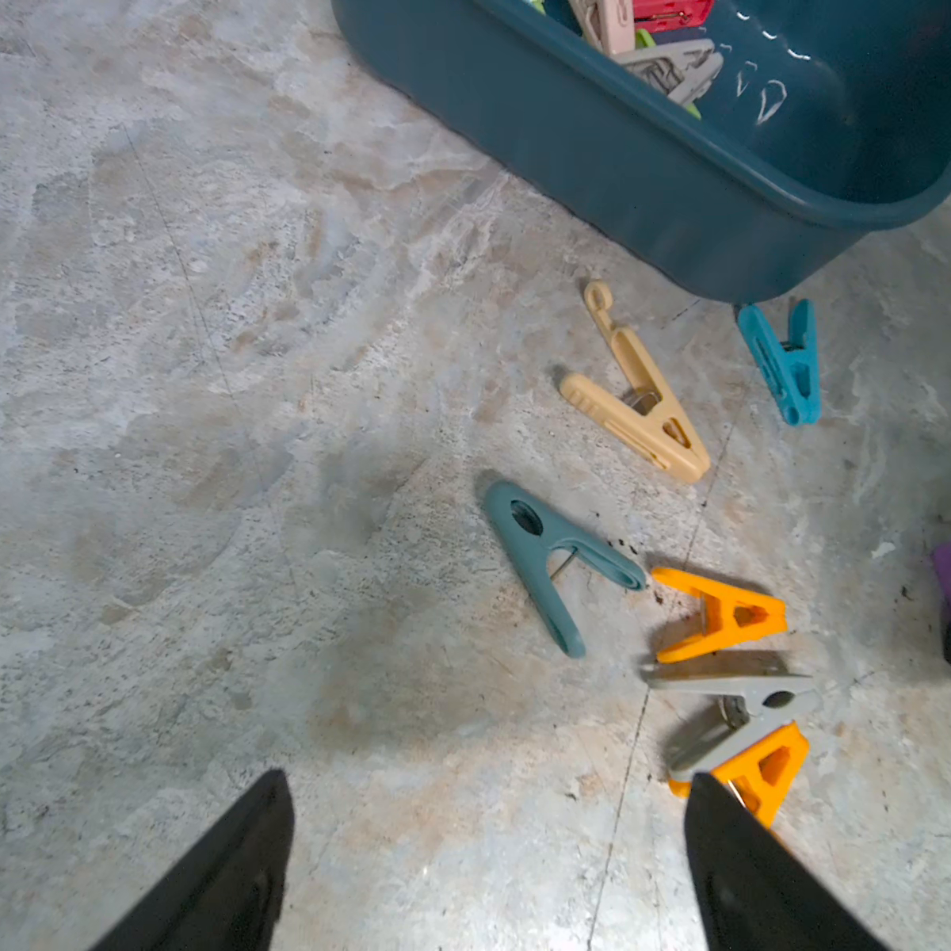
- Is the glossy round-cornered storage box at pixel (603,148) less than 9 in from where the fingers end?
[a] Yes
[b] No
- a
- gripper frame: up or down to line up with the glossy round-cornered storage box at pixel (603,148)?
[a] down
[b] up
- b
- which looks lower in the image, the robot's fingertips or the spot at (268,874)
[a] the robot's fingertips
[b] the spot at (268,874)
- b
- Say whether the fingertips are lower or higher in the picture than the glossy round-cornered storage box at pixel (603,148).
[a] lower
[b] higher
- a
